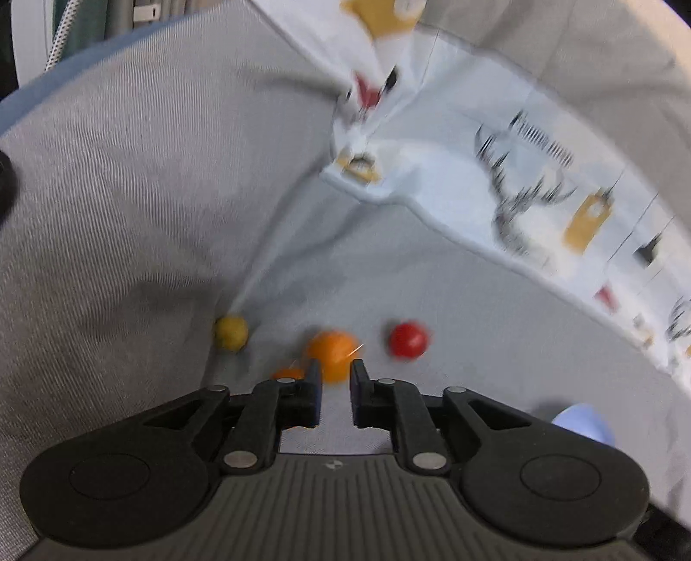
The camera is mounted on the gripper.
The distance between the lens and the spot at pixel x=294, y=398 is 102 mm.
The z-distance from the camera to the spot at pixel x=466, y=448 is 73 mm.
Comparing the spot at pixel x=429, y=220 and the spot at pixel x=511, y=360, the more distant object is the spot at pixel x=429, y=220.
The straight-line distance between the spot at pixel x=511, y=360 and the spot at pixel x=429, y=220 is 183 mm.
In this image, the depth of the spot at pixel x=213, y=276 is roughly 135 mm.
